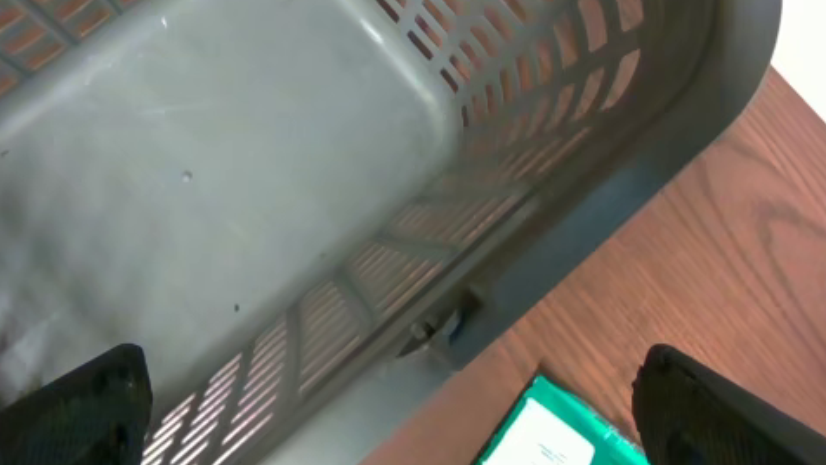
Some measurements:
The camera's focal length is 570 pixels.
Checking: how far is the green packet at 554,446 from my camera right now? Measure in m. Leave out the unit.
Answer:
0.407
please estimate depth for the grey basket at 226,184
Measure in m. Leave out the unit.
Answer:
0.406
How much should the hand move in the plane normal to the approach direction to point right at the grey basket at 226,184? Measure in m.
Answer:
0.118 left, 0.112 down
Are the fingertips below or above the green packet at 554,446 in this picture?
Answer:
above
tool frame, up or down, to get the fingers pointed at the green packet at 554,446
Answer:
down
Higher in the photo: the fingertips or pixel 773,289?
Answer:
pixel 773,289
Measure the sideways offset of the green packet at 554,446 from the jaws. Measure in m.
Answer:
0.119 right
